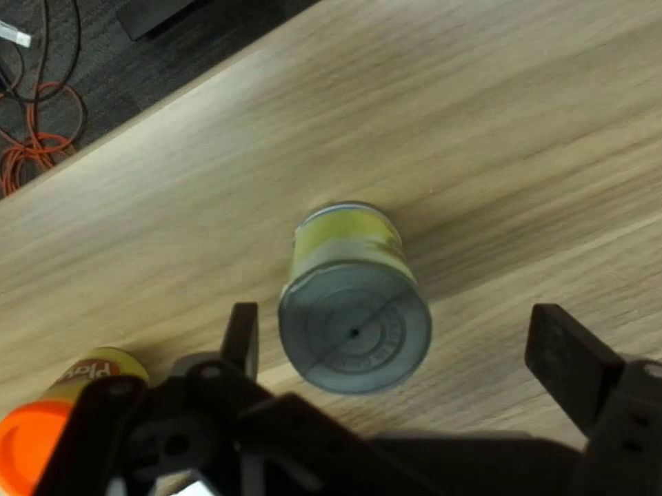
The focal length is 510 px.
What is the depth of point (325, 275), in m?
0.144
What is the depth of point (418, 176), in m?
0.195
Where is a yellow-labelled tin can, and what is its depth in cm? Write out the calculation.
Pixel: (354, 311)
Opposite edges: (280, 327), (413, 275)
Apparent size = √((413 − 280)² + (327 − 275)²) = 143 px
Physical size ≈ 4.2 cm
Distance from the camera = focal length × physical size ÷ apparent size = 510 × 4.2 ÷ 143 = 15.0 cm
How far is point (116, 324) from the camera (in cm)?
22.9
